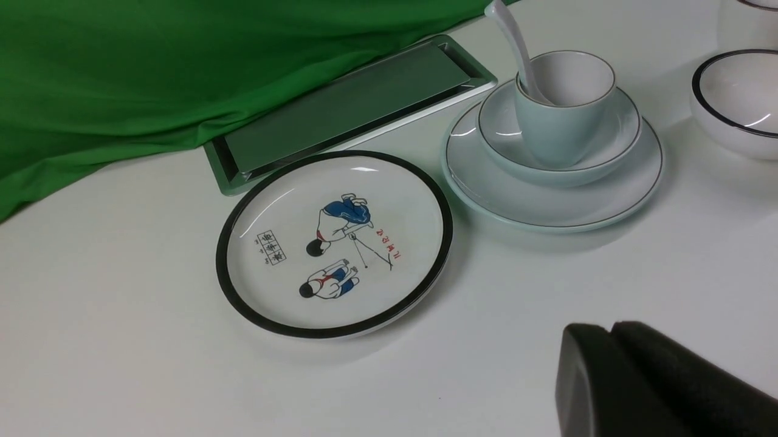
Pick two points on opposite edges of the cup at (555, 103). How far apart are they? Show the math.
Real size: about 8.7 cm
Opposite edges: (533, 155), (579, 51)
Size in pixels = sqrt((579 - 533)^2 + (155 - 51)^2) = 114 px
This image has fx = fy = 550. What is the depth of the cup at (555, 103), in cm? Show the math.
Depth = focal length * real size / size in pixels = 550 * 8.7 / 114 = 42.0 cm
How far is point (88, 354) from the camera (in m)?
0.423
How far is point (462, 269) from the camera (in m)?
0.425
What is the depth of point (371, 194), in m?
0.480
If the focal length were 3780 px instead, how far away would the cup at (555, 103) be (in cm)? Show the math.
Depth = focal length * real size / size in pixels = 3780 * 8.7 / 114 = 288.5 cm
